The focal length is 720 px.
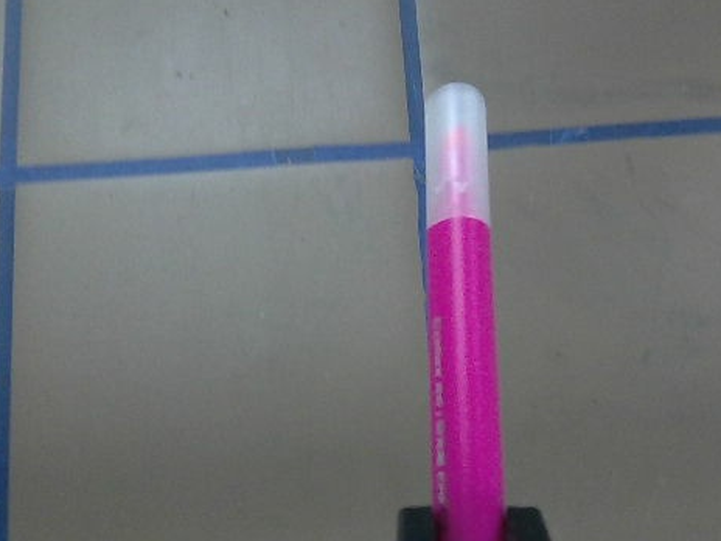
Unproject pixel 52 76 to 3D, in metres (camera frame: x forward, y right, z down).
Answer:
(0.451, -0.184, -0.115)

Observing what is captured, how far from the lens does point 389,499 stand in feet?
1.254

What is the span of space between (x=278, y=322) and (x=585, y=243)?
0.586 feet

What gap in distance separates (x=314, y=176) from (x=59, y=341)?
0.169 m

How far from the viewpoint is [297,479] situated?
389 mm

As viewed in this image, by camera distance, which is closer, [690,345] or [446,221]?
[446,221]

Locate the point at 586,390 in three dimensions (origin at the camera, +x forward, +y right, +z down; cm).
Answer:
(38.6, 12.3, 6.6)

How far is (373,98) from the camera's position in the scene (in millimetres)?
432

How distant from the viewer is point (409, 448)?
38.7 cm

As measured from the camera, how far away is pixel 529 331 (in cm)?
39.5

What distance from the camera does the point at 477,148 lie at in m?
0.172

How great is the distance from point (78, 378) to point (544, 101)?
308 mm

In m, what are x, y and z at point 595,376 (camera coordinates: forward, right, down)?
(0.387, 0.129, 0.058)

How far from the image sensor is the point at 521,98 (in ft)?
1.394

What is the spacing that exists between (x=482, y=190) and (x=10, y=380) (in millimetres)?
339

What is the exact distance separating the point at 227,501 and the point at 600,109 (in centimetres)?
30.6

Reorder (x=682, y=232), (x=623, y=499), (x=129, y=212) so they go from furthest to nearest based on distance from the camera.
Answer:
(x=129, y=212)
(x=682, y=232)
(x=623, y=499)

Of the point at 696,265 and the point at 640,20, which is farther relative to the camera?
the point at 640,20

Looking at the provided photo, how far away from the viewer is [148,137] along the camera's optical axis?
1.436 feet

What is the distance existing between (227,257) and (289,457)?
0.386ft

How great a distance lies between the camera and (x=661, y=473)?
37.3cm

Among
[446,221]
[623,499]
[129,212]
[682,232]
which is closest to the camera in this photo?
[446,221]

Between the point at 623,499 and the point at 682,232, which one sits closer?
the point at 623,499
